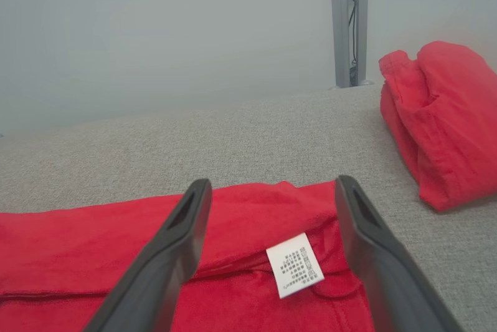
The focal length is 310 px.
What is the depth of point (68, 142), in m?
0.419
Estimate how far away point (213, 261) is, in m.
0.188
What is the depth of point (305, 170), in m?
0.276
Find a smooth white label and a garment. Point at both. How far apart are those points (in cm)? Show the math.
Smooth white label: pixel (292, 259), depth: about 17.0 cm
Garment: pixel (21, 270), depth: about 20.4 cm
Offset in the image plane: about 18.2 cm
Depth offset = 20.4 - 17.0 = 3.4 cm
Total distance = sqrt(offset in the image plane^2 + depth offset^2) = sqrt(18.2^2 + 3.4^2) = 18.5 cm
